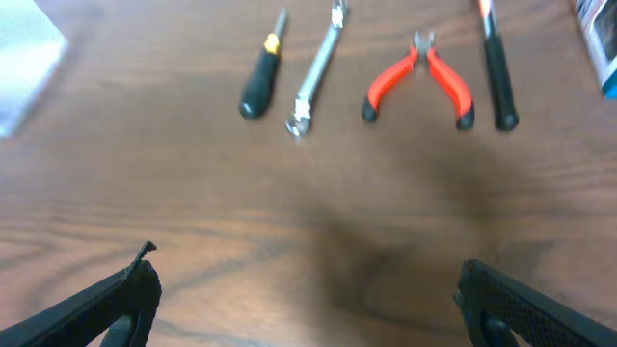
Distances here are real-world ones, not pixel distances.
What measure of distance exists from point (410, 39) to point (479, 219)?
17.8cm

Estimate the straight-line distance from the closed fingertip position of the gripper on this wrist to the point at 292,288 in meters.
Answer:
0.11

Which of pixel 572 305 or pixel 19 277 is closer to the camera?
pixel 572 305

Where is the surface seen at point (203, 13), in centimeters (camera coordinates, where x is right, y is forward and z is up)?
(-12.4, 37.9, 19.3)

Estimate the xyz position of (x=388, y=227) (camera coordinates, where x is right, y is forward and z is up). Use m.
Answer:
(0.054, 0.204, -0.036)

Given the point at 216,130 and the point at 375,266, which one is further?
the point at 216,130

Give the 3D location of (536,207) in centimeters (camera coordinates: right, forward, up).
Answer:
(14.2, 19.0, -2.2)

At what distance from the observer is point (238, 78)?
30.7 cm

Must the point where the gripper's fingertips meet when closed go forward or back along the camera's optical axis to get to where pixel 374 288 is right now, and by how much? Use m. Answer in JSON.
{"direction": "forward", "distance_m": 0.092}

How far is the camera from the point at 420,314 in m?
0.17

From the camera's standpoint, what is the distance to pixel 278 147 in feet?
0.83

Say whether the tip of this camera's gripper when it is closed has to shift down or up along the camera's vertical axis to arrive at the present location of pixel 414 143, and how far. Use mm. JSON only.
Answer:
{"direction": "up", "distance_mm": 56}

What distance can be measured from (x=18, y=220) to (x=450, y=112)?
0.38 metres

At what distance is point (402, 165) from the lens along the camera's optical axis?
224 mm

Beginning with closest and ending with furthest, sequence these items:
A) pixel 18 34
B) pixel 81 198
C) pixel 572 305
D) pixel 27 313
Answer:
pixel 572 305 → pixel 27 313 → pixel 81 198 → pixel 18 34

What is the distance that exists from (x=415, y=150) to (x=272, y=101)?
0.432ft

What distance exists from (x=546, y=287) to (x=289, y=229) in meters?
0.15

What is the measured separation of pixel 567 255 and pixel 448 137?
10.0cm

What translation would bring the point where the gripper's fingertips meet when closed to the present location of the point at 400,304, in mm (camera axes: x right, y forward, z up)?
(55, 85, -41)

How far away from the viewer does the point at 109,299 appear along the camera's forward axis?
7.4 centimetres

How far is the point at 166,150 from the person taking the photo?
0.916 feet

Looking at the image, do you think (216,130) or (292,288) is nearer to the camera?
(292,288)

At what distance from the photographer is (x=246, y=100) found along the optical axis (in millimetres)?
262

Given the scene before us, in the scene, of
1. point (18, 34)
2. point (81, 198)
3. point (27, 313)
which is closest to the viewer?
point (27, 313)

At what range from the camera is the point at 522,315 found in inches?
2.68

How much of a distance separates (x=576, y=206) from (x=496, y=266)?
0.06 meters

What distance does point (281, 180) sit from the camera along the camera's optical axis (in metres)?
0.24
